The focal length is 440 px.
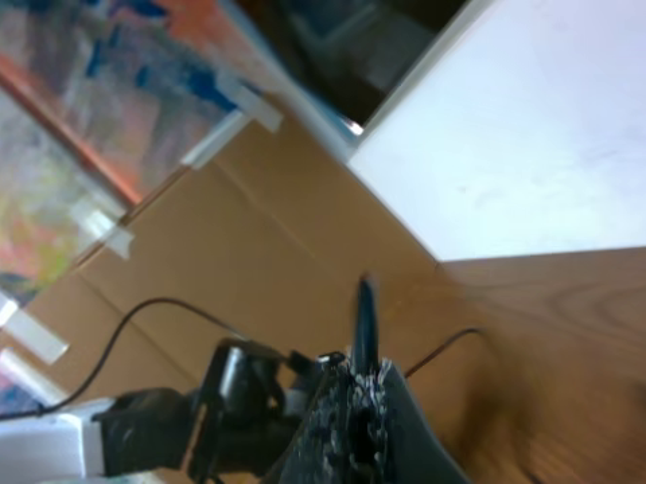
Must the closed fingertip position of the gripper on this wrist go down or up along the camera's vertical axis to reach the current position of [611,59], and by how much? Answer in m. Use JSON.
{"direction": "up", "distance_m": 0.208}

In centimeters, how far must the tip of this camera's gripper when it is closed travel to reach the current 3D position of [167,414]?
37.1

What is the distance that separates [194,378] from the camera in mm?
1005

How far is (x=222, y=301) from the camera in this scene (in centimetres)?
102.7

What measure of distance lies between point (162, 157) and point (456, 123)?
69.0 centimetres

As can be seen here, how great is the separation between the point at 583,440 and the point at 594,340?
0.129m

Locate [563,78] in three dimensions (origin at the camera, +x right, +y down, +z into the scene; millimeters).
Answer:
(258, -176, 448)

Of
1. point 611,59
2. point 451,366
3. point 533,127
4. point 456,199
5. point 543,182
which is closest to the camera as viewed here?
point 611,59

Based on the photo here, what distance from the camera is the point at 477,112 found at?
1.944 feet

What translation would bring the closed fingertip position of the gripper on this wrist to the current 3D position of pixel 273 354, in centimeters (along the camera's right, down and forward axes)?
(-5.6, 8.1, 36.0)

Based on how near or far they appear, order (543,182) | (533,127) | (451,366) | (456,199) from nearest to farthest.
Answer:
(533,127), (543,182), (451,366), (456,199)

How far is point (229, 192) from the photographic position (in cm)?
104.9

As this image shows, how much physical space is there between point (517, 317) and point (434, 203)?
0.338 m

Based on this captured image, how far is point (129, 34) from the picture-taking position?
3.414 ft

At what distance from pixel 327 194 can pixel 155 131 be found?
42.6 centimetres

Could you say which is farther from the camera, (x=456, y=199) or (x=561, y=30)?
(x=456, y=199)

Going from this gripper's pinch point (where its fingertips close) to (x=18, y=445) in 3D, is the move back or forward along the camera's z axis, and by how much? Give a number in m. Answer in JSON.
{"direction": "forward", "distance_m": 0.294}

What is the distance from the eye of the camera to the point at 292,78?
1.098 m

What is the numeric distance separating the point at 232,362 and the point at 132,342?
65.9 centimetres

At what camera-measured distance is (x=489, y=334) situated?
661 mm

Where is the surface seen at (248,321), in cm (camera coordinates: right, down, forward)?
(-17.2, 18.6, 103.3)

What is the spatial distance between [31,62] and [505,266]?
1.096 meters

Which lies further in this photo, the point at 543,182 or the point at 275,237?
the point at 275,237

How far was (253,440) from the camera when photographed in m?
0.431

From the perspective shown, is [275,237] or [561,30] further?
[275,237]

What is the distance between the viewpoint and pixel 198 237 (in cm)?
103.0

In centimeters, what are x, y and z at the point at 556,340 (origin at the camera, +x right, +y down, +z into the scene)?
(29.1, 12.3, 52.4)
